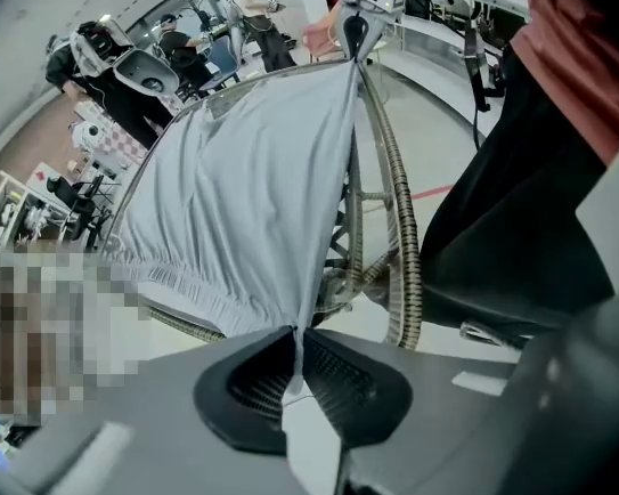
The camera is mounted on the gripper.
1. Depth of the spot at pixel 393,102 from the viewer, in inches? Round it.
48
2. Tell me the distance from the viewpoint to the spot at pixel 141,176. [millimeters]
329
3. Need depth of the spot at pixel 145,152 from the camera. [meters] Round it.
1.03
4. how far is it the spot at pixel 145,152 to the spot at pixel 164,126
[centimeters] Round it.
37
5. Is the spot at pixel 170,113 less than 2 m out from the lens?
yes
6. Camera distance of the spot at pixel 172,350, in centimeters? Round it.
86
